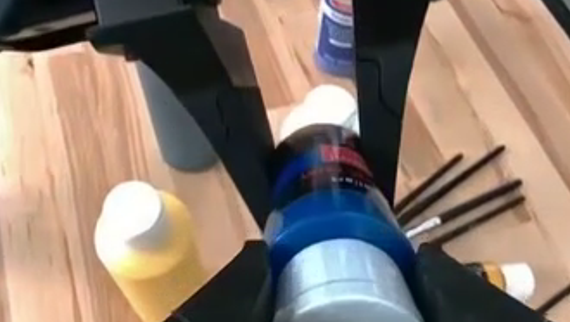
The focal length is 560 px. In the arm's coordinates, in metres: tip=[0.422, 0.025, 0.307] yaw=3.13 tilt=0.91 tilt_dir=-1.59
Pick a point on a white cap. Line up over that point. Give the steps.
White cap: at (135, 227)
Where the gripper would land: (345, 284)
Error right in the picture: about -0.084 m
Error up in the picture: about 0.081 m
Picture right, in the arm's axes = (cos(yaw), sin(yaw)) = (cos(3.13), sin(3.13)) = (-1.000, 0.012)
Picture up, in the arm's axes = (-sin(yaw), cos(yaw)) = (-0.012, -1.000)
Move = error right * picture right + error up * picture up = -0.084 * (-1.000, 0.012) + 0.081 * (-0.012, -1.000) = (0.083, -0.082) m
Target = tip + move = (0.422, 0.025) + (0.083, -0.082) = (0.505, -0.057) m
Distance to move = sqrt(0.083^2 + (-0.082)^2) = 0.117 m
Lined up before the move (within 0.02 m)? 0.117 >= 0.02, so no
